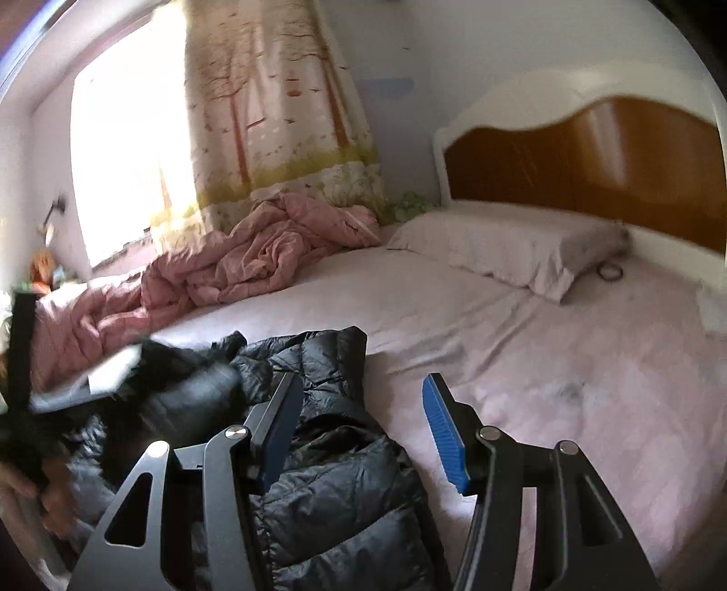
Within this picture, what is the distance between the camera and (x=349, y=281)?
0.701 metres

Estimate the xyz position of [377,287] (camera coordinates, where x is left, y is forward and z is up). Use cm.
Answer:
(-3.4, 61.6, 4.4)

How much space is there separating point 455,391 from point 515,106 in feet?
3.150

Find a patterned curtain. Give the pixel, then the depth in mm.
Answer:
[282, 114], 989 mm

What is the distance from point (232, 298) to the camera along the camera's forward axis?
0.763m

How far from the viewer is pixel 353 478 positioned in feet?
0.475

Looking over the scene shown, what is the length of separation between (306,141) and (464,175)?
731 mm

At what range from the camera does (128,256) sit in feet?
3.880

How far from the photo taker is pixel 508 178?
2.797 feet

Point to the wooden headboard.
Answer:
(590, 150)

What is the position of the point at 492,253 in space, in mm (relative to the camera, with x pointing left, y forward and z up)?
(-263, 519, 108)

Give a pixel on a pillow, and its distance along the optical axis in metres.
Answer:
(514, 244), 0.465 metres

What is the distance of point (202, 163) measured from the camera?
103.5 cm

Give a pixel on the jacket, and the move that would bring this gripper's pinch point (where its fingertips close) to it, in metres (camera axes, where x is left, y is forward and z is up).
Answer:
(345, 490), offset (0.011, 0.010, -0.071)

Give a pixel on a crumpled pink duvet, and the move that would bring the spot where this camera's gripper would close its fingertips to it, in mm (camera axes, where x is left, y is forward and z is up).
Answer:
(235,267), offset (384, 650, 157)

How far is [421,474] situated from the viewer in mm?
194

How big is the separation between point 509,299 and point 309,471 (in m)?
0.406

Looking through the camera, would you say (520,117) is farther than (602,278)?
Yes

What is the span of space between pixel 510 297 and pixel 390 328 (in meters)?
0.215

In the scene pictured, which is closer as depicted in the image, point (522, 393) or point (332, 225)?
point (522, 393)

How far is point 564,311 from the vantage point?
0.342 metres

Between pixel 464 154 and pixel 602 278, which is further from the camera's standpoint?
pixel 464 154
